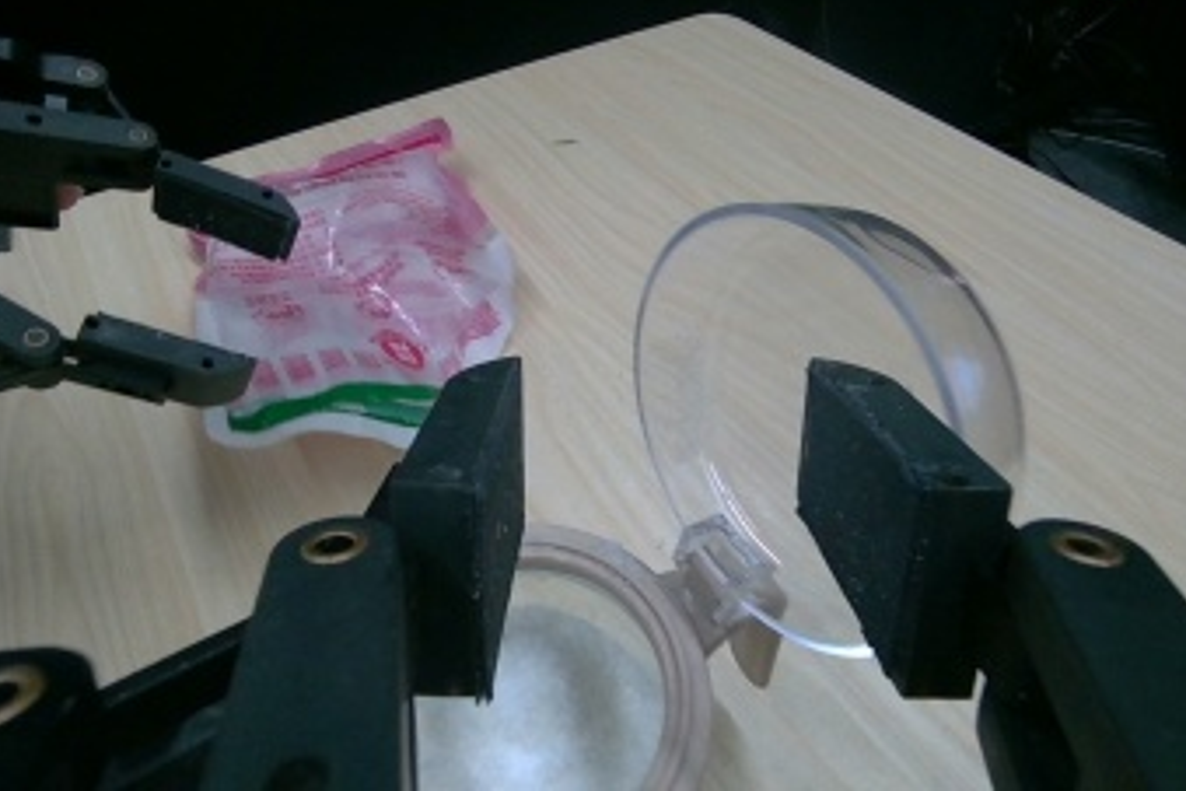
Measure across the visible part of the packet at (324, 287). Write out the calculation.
Real size ≈ 13.9 cm
Edge pixels: (199, 293), (513, 279)
Apparent size = √((513 - 199)² + (293 - 279)²) = 314 px
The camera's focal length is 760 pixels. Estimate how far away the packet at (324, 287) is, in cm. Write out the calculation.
Depth = focal length × real size / apparent size = 760 × 13.9 / 314 = 33.6 cm
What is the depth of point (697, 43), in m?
0.58
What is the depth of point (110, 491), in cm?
29.9
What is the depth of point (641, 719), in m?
0.17
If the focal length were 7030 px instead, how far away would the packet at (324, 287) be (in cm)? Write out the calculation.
Depth = focal length × real size / apparent size = 7030 × 13.9 / 314 = 311.2 cm
